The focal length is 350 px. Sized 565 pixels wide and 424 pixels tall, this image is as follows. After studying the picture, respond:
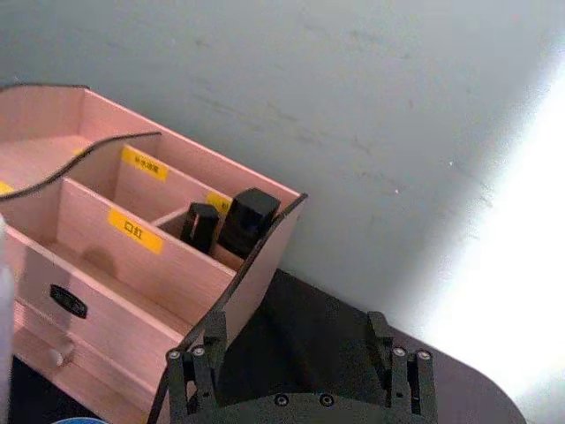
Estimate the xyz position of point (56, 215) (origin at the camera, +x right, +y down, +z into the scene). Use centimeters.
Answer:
(-18.0, 0.3, 27.8)

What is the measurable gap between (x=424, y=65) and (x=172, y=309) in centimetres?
32.8

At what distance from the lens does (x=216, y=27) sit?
15.56 inches

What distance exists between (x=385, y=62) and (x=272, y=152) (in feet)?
0.520

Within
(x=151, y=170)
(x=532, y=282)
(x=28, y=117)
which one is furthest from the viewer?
(x=532, y=282)

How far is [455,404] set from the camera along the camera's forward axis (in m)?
0.355

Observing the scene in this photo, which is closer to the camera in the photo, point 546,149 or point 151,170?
point 151,170

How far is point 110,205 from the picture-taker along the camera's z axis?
25.8 centimetres

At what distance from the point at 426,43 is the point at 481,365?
0.389 m

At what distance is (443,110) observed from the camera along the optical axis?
0.356 meters

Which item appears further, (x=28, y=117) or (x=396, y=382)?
(x=28, y=117)

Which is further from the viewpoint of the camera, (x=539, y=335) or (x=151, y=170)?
(x=539, y=335)

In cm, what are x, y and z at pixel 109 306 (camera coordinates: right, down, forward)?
(-10.1, 5.6, 20.4)

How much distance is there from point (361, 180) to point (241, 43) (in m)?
0.208

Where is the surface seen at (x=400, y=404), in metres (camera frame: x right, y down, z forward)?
(0.039, 0.063, 0.113)

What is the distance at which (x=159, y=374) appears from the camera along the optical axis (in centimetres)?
20.6

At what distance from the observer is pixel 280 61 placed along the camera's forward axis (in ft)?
1.270

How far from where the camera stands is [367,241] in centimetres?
42.5

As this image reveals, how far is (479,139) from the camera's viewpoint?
354 millimetres

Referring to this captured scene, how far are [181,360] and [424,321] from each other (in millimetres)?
387

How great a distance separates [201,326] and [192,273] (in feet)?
0.188

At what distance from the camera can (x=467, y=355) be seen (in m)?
0.437

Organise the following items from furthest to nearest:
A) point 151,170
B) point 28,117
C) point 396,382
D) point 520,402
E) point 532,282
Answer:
point 520,402 → point 532,282 → point 28,117 → point 151,170 → point 396,382
